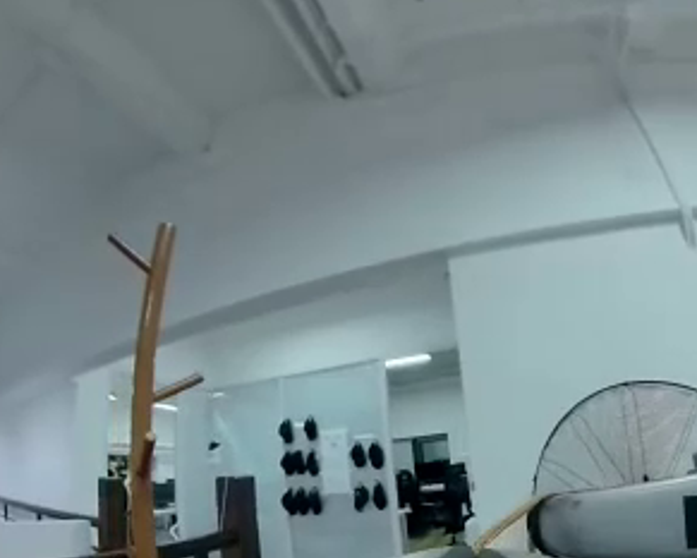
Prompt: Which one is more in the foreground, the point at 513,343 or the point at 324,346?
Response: The point at 513,343.

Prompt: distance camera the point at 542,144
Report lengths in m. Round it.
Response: 1.6 meters.

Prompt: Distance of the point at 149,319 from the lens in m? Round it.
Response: 0.6 meters.

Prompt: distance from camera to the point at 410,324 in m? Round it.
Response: 3.8 meters.

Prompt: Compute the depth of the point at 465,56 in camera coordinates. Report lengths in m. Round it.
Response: 2.0 meters.

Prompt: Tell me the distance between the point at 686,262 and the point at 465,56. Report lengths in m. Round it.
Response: 1.7 meters.

